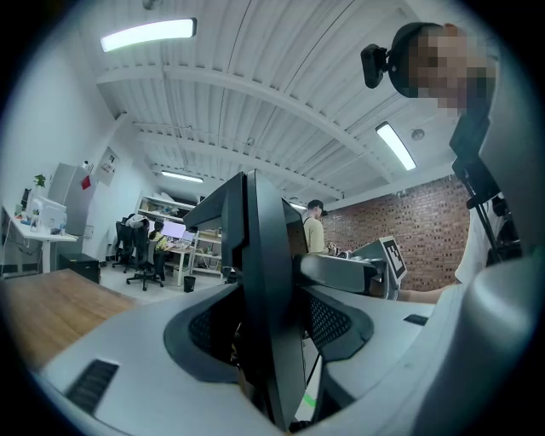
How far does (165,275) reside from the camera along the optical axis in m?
2.238

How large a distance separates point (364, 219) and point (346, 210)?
25.62 inches

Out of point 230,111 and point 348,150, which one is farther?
point 348,150

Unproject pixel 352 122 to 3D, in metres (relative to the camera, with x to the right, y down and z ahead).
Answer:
(1.159, -1.352, 1.420)

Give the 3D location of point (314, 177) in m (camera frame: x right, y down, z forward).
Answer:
(1.074, -0.960, 3.030)

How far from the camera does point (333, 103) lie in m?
1.234

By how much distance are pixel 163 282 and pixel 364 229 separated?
444.5 centimetres

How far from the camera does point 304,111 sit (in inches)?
50.88

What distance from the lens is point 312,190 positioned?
3.645 meters

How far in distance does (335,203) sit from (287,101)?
3146mm

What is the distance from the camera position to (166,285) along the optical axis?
181.0cm

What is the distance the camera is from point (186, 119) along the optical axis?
5.351 feet

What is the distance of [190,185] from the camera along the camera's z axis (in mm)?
3645

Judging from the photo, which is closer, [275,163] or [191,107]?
[191,107]

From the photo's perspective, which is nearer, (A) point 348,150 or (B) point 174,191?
(A) point 348,150

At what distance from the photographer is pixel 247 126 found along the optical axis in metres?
1.811

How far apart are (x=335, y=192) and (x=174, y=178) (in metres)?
4.951

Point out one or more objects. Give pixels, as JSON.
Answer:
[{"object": "telephone", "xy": [264, 273]}]
